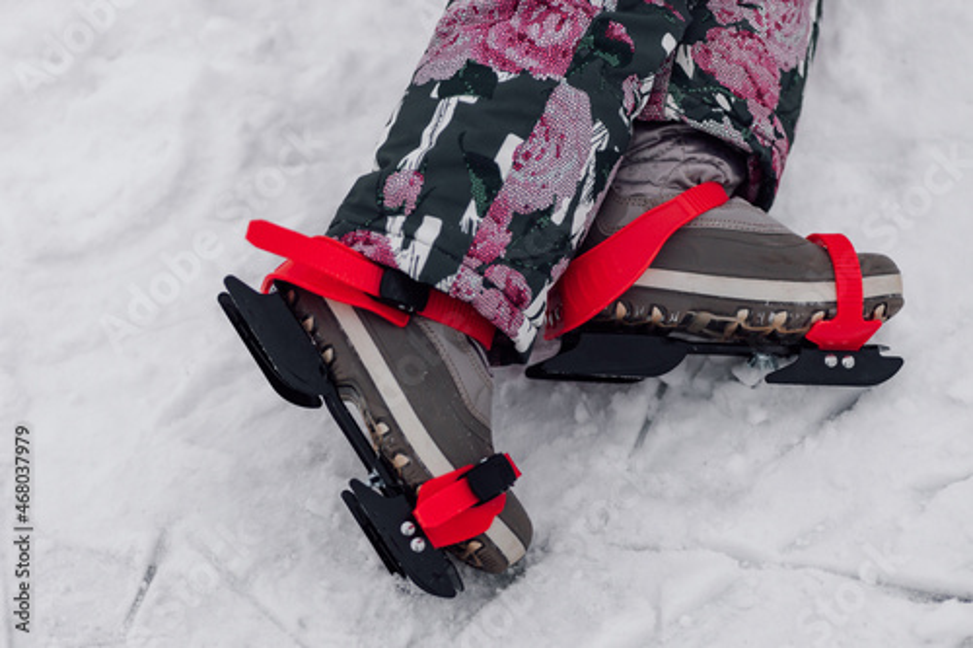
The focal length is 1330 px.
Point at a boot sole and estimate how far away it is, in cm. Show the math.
Pixel: (742, 304)
Endpoints: (602, 312), (901, 300)
Apparent size = sqrt((901 - 602)^2 + (312 - 300)^2) = 299 px
Physical size: about 17.6 cm
Depth = focal length * physical size / apparent size = 1330 * 17.6 / 299 = 78.3 cm
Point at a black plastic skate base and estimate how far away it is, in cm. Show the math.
Pixel: (672, 355)
Endpoints: (532, 366), (901, 362)
Apparent size = sqrt((901 - 532)^2 + (366 - 362)^2) = 369 px
Physical size: about 21.8 cm
Depth = focal length * physical size / apparent size = 1330 * 21.8 / 369 = 78.6 cm
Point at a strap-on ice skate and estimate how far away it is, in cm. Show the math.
Pixel: (314, 386)
Endpoints: (263, 222), (462, 588)
Apparent size = sqrt((462 - 263)^2 + (588 - 222)^2) = 417 px
Physical size: about 22.7 cm
Depth = focal length * physical size / apparent size = 1330 * 22.7 / 417 = 72.4 cm
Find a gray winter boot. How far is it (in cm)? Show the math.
Pixel: (724, 252)
Endpoints: (612, 185), (884, 318)
Apparent size = sqrt((884 - 612)^2 + (318 - 185)^2) = 303 px
Physical size: about 17.9 cm
Depth = focal length * physical size / apparent size = 1330 * 17.9 / 303 = 78.6 cm
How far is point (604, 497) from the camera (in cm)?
81.1
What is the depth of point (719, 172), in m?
0.80
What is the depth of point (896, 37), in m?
0.94
